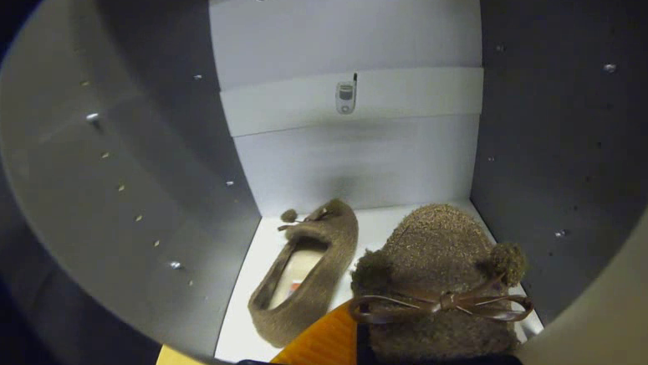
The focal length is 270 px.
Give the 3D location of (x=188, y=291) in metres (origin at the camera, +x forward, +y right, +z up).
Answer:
(0.227, -0.139, -0.120)

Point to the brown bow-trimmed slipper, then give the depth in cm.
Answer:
(436, 261), 11.6 cm

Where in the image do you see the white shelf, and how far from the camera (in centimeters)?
(239, 336), 23.5 centimeters

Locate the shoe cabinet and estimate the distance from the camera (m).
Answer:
[348, 18], 0.256 m

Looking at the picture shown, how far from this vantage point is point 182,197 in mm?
253

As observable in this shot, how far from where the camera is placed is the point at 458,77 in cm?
27.2

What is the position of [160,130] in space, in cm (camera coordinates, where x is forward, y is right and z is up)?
(22.2, -15.8, 5.4)

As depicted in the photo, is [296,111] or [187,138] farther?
[296,111]

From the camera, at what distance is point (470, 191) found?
1.177 feet

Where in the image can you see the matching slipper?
[306, 274]

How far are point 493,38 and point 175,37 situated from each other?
1.126 ft

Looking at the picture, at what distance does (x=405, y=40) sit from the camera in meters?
0.260

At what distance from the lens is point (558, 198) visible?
0.155 metres

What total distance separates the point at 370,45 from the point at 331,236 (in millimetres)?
242

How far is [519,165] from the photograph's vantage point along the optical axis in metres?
0.217

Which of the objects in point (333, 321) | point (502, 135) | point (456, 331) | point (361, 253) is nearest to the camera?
point (456, 331)

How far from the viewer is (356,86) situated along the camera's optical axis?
0.301m

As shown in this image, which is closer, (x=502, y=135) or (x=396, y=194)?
(x=502, y=135)

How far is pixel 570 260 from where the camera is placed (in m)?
0.136

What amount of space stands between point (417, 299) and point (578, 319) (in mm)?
158

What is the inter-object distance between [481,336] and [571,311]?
14.3cm
